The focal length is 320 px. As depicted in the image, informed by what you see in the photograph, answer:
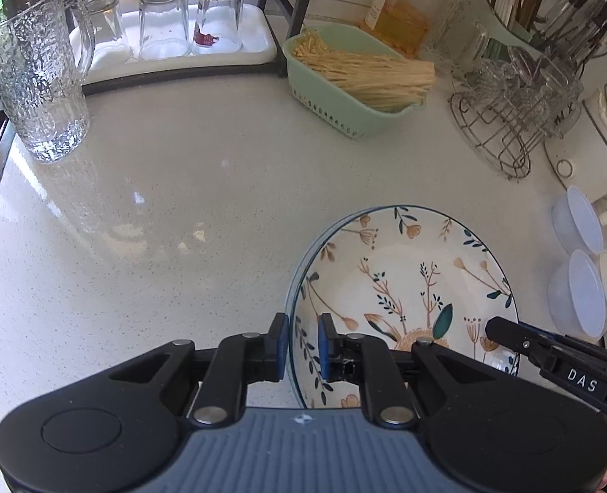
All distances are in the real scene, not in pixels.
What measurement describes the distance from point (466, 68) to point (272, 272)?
39.7cm

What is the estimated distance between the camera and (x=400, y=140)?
0.33 metres

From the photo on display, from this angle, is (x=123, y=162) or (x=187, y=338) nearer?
(x=187, y=338)

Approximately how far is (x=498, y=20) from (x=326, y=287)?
0.49 metres

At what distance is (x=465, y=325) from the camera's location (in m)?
0.22

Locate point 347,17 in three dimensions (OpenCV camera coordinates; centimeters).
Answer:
(7.1, -37.3, 41.4)

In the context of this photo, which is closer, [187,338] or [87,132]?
[187,338]

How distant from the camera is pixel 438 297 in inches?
8.92

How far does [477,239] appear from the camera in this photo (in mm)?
219

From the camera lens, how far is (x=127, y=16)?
0.26m

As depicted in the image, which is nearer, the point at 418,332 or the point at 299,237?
the point at 418,332

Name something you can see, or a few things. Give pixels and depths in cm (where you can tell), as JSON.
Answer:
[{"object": "textured glass pitcher", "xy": [35, 75]}, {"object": "deep floral bowl", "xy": [406, 286], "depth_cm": 22.5}, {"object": "pale speckled counter", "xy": [179, 215], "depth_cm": 23.3}]

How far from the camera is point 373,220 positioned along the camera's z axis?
21.2 cm

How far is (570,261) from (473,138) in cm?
21.3

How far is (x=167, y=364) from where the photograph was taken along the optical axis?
78mm

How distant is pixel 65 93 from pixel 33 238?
0.402 ft

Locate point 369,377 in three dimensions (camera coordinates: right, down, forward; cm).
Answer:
(1.7, 3.4, 7.6)

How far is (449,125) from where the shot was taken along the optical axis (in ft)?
1.24
